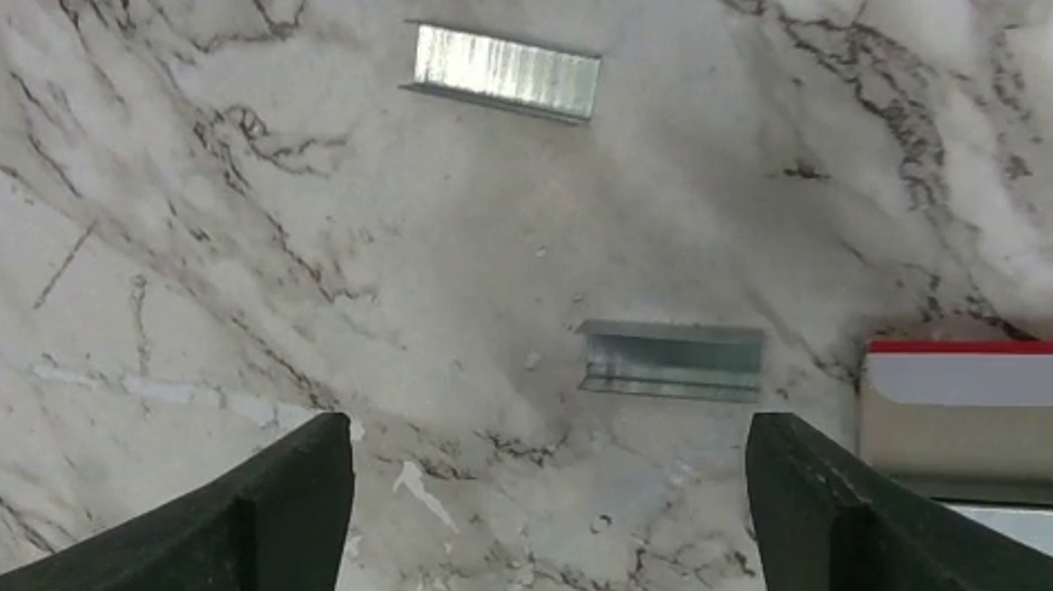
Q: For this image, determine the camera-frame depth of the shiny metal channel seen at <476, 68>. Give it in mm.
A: ~168 millimeters
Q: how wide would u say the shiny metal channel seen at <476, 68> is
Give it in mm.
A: ~12 millimeters
